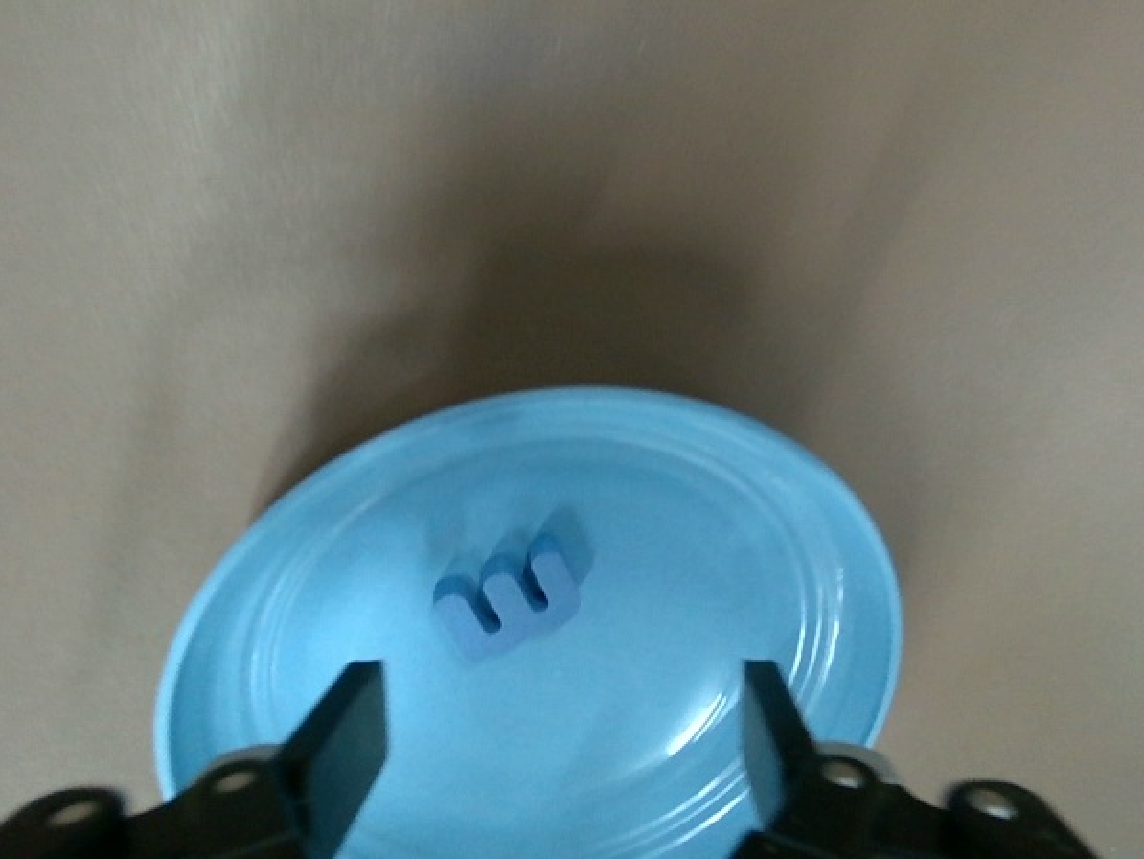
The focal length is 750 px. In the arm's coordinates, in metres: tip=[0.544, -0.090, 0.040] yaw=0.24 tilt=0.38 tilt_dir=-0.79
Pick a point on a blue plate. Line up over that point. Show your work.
Blue plate: at (581, 739)
Spot straight below the gripper: (543, 585)
Offset right in the image ~ 0.008 m
Offset up in the image ~ -0.062 m
Image right, in the arm's axes = (cos(yaw), sin(yaw)) = (cos(0.24), sin(0.24)) = (0.971, 0.238)
Image up, in the arm's axes = (-sin(yaw), cos(yaw)) = (-0.238, 0.971)
Move = offset right * image right + offset up * image up = 0.008 * (0.971, 0.238) + (-0.062) * (-0.238, 0.971) = (0.023, -0.058) m
Target = tip + move = (0.544, -0.090) + (0.023, -0.058) = (0.567, -0.148) m
Length of the move = sqrt(0.023**2 + (-0.058)**2) = 0.062 m
Lined up before the move (within 0.02 m)? 0.062 >= 0.02, so no
